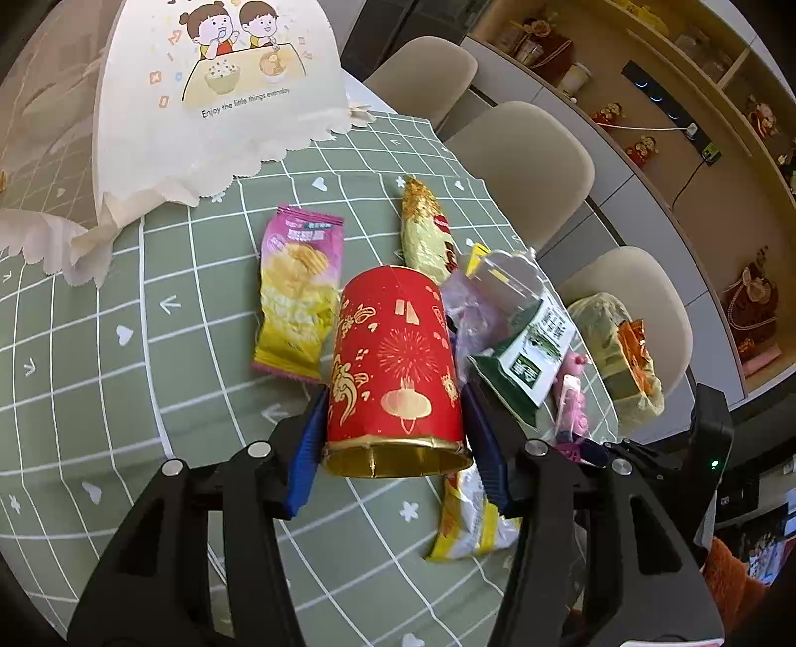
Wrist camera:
Along the camera's depth axis, is the red can @ (393, 398) farther or closer than the colourful snack wrapper @ (302, 243)?
Options: closer | farther
closer

Does the red can @ (393, 398) have a width below 2 centimeters?
Options: No | Yes
No

Image question: is the colourful snack wrapper @ (302, 243) up or down from the red can @ (393, 398)?
Options: up | down
up

